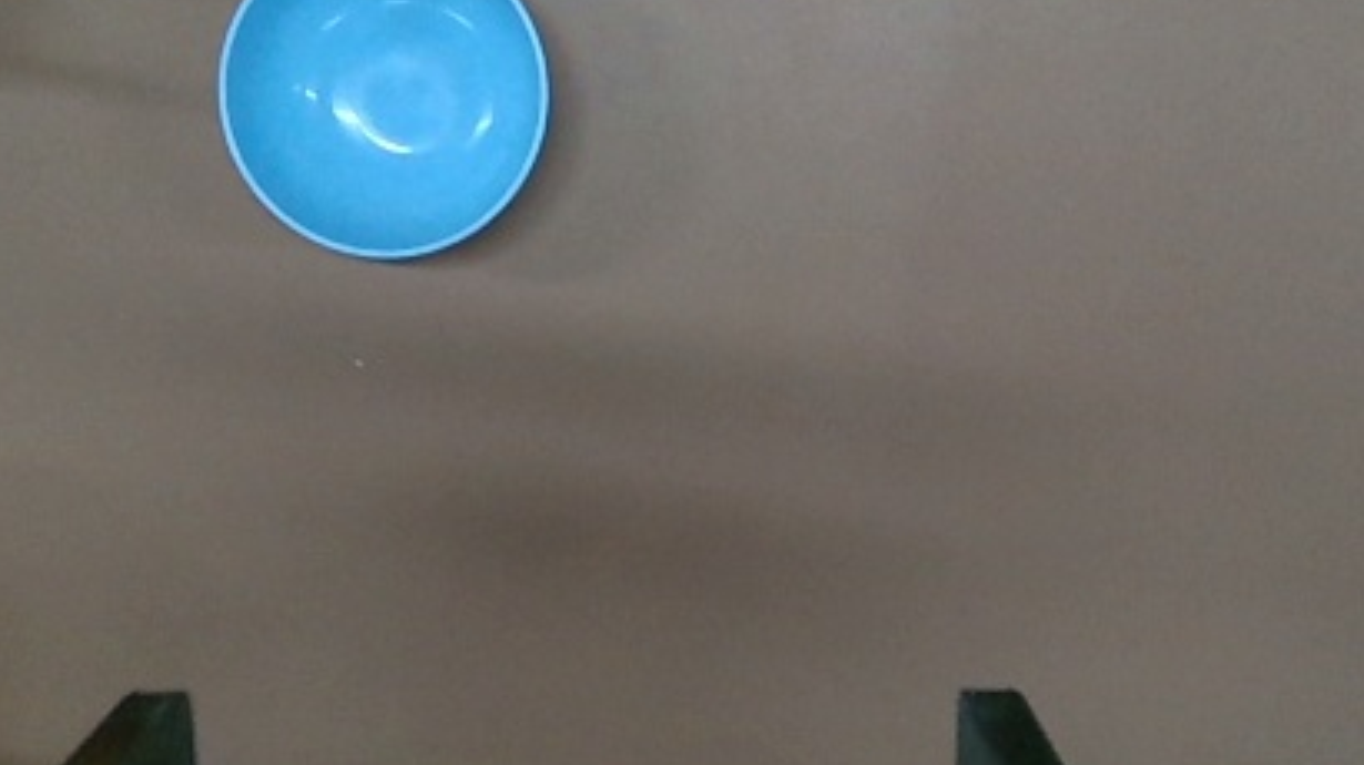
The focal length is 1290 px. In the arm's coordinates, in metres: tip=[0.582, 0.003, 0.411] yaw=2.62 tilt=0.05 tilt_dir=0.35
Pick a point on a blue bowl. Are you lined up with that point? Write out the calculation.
Blue bowl: at (380, 51)
Where the gripper would land: (672, 250)
Offset right in the image ≈ -0.124 m
Offset up in the image ≈ 0.090 m
Image right, in the arm's axes = (cos(yaw), sin(yaw)) = (cos(2.62), sin(2.62)) = (-0.867, 0.498)
Image up, in the arm's axes = (-sin(yaw), cos(yaw)) = (-0.498, -0.867)
Move = offset right × image right + offset up × image up = -0.124 × (-0.867, 0.498) + 0.090 × (-0.498, -0.867) = (0.063, -0.140) m
Goal = tip + move = (0.582, 0.003) + (0.063, -0.140) = (0.645, -0.137) m
Distance to move = √(0.063² + (-0.140)²) = 0.154 m
Lined up (within 0.02 m)? 0.154 ≥ 0.02, so no
